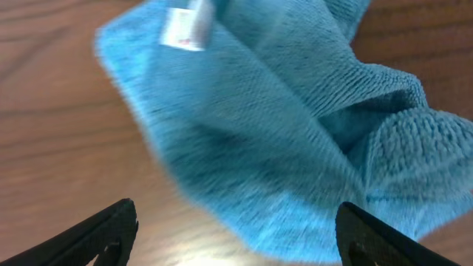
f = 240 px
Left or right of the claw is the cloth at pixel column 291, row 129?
right
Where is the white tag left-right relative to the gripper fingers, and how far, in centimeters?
2.6cm left
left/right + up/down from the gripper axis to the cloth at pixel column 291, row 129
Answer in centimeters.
2.8cm right; 2.3cm up
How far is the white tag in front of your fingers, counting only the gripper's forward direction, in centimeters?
6.3cm
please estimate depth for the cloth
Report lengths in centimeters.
11.8cm
